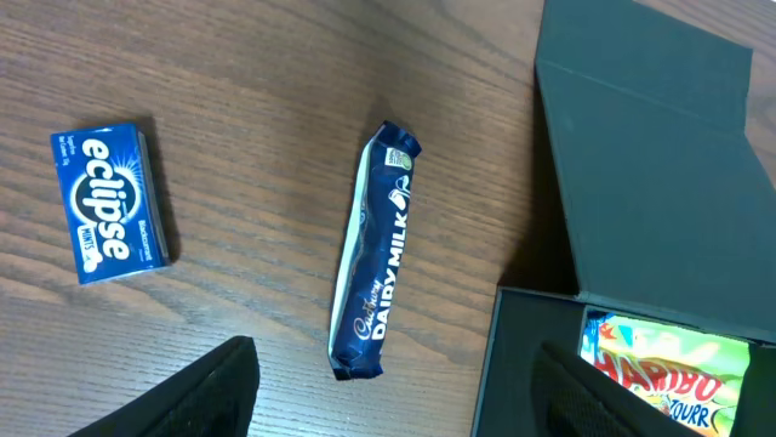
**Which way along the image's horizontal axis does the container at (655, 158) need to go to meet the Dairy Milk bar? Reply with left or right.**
left

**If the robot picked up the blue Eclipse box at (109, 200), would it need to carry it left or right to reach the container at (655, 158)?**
right

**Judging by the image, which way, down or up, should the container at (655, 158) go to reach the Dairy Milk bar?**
down

